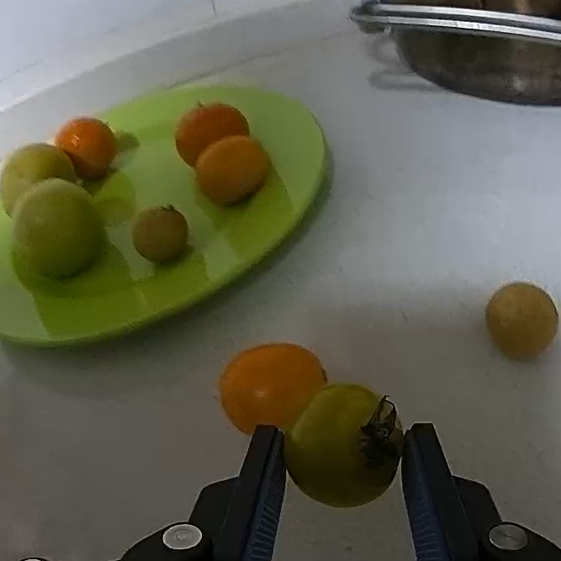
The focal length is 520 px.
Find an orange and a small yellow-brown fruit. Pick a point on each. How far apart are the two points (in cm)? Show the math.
Orange: at (269, 384), depth ≈ 16.0 cm
Small yellow-brown fruit: at (520, 320), depth ≈ 17.4 cm
Offset in the image plane ≈ 8.7 cm
Depth offset = 17.4 - 16.0 = 1.4 cm
Distance = √(offset in the image plane² + depth offset²) = √(8.7² + 1.4²) = 8.8 cm
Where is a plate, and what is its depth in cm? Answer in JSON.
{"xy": [285, 218], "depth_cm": 22.7}
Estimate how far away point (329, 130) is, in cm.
31.4
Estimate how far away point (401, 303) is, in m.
0.212
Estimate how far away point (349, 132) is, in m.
0.309
